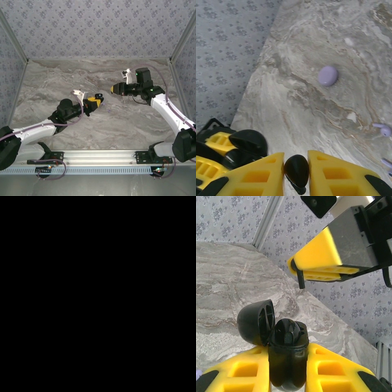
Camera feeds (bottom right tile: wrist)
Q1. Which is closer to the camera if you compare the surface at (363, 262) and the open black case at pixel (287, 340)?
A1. The open black case at pixel (287, 340)

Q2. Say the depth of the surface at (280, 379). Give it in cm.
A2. 5.7 centimeters

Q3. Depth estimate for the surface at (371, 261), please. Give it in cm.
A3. 14.8 centimeters

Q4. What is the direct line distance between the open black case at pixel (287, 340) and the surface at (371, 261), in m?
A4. 0.115 meters

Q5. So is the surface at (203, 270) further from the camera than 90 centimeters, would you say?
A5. No

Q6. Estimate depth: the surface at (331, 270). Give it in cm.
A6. 15.5 centimeters

